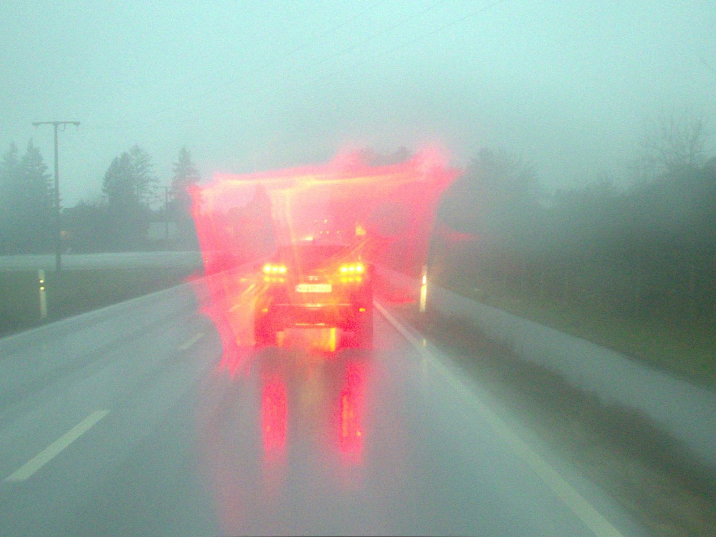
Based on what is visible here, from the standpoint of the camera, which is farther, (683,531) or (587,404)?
(587,404)

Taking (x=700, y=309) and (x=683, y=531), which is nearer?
(x=683, y=531)

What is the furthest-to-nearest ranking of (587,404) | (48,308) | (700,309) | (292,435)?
(48,308) > (700,309) > (292,435) > (587,404)

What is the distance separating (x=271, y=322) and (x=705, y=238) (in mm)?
15734

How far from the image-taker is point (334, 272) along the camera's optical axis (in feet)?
70.4

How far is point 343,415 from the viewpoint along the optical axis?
846 inches

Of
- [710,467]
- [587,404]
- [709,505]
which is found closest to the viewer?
[709,505]

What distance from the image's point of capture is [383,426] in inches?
842

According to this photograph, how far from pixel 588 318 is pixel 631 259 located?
4.53 meters

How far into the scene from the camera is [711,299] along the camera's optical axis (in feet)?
97.0

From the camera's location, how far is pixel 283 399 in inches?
842

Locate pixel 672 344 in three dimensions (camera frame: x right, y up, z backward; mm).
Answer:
(5320, -1272, -26001)

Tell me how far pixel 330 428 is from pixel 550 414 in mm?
7347

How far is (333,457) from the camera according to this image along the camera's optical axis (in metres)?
21.4

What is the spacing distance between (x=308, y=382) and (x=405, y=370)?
136cm

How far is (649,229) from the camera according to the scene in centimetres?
4348

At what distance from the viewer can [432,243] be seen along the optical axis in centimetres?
3455

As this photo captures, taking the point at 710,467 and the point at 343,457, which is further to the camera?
the point at 343,457

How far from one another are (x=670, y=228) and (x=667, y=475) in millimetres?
26209

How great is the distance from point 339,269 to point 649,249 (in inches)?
737

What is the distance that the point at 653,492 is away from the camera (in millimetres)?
9979

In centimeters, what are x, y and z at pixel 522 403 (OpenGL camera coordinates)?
(165, -134, -1540)

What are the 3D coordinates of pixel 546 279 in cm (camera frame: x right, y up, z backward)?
(592, -35, -4832)
